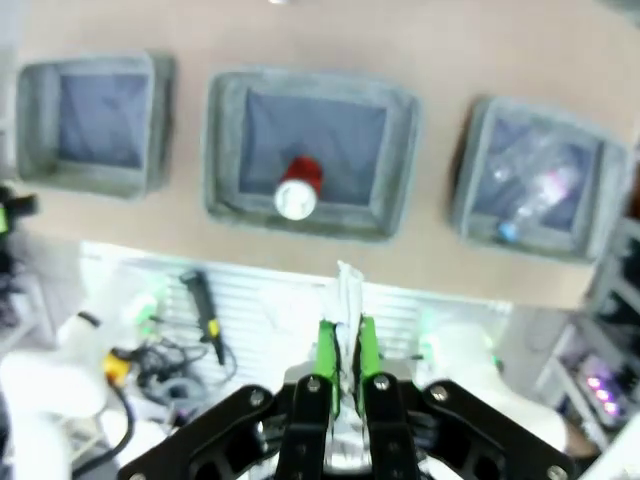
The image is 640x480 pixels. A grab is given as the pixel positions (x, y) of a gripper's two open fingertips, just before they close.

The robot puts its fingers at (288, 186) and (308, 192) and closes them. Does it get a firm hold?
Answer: No

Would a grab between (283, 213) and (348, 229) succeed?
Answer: No

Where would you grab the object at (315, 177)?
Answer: [[272, 179], [323, 201]]

